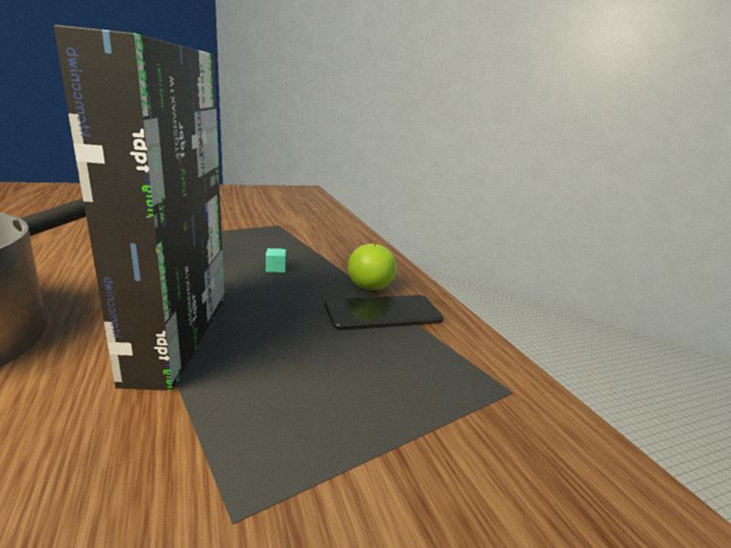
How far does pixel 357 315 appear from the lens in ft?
1.838

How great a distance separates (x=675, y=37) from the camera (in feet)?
6.750

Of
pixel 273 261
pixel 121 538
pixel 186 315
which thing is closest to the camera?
pixel 121 538

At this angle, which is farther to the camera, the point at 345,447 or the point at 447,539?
the point at 345,447

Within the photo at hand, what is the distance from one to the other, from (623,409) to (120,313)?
2.061m

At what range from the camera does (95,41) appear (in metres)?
0.291

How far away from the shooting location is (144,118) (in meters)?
0.314

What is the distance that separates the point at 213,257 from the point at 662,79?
2.496m

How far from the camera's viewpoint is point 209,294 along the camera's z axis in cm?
51.3

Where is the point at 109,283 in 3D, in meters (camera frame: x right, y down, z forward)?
(-0.216, 0.008, 0.361)

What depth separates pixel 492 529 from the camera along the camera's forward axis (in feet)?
1.005

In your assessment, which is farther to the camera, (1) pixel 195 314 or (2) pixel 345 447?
(1) pixel 195 314

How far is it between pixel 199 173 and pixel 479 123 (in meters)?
2.516

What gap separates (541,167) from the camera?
99.95 inches

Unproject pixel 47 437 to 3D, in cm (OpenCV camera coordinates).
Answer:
(-25.6, 13.2, 34.6)

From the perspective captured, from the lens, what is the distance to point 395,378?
0.457 metres

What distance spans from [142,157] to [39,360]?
0.861 feet
